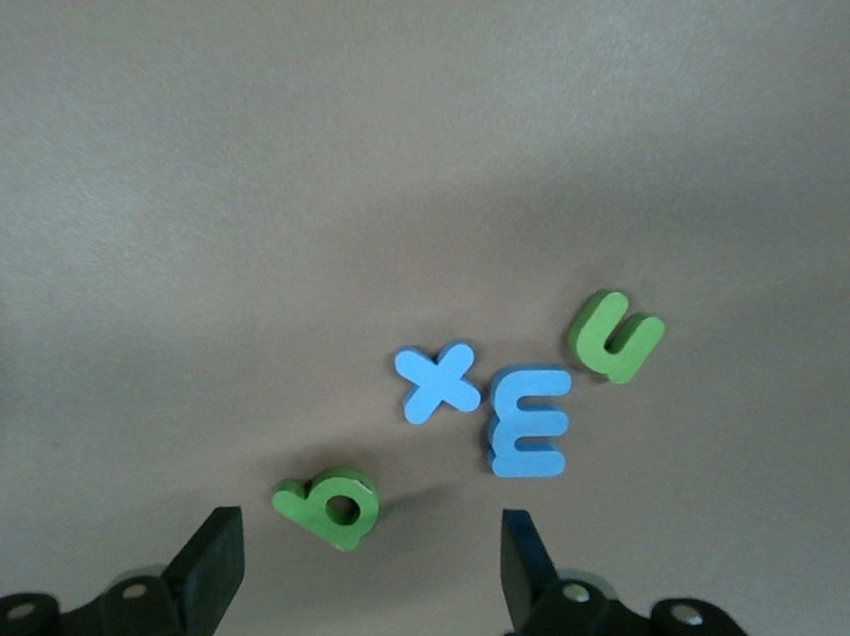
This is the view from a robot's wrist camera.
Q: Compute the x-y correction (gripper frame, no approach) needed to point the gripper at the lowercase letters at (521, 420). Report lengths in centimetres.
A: 4.7 to the right / 3.7 up
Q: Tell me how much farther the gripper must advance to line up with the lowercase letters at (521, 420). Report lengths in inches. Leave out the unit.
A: 0.5
